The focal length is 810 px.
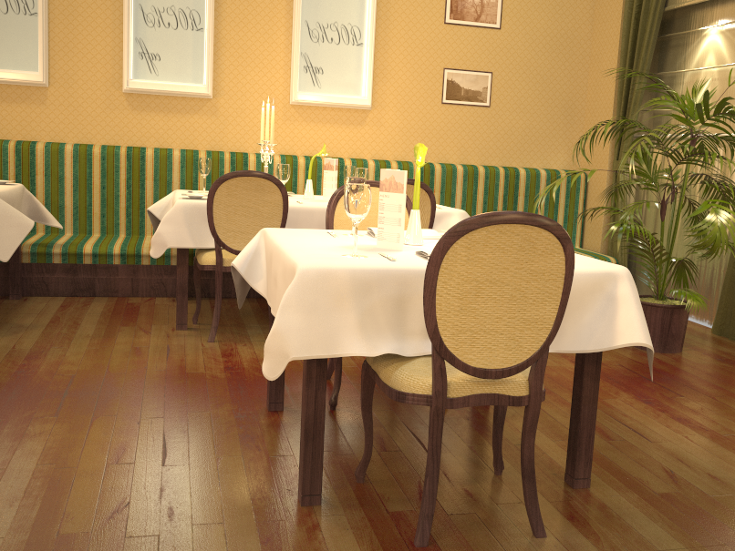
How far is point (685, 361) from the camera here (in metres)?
4.56

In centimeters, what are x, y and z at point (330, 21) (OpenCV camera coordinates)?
(-30, -205, 653)

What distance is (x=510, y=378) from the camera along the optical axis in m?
2.30

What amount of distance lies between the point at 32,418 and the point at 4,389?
0.43m

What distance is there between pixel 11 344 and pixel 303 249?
231 cm

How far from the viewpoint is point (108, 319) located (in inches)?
195

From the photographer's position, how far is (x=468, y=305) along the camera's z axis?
2190 mm

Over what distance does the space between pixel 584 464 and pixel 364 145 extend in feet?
14.5

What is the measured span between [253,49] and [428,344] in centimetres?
454

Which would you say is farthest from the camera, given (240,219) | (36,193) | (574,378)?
(36,193)

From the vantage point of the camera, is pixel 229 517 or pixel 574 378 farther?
pixel 574 378

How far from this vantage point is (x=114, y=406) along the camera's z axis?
3346mm

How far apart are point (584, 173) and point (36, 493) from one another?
557 cm

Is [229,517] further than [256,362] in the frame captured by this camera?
No

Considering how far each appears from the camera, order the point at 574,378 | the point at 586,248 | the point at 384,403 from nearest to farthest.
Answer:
the point at 574,378, the point at 384,403, the point at 586,248

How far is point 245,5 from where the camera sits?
20.7 ft

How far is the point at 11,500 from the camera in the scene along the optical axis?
246 centimetres

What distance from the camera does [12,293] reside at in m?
5.38

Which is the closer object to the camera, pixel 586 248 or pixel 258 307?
pixel 258 307

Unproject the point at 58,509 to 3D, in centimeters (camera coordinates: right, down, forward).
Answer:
(-90, 68, 241)

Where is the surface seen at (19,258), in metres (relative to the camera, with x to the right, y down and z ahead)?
(-2.26, -0.11, 5.35)

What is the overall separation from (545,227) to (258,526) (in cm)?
118

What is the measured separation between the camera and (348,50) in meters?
6.60
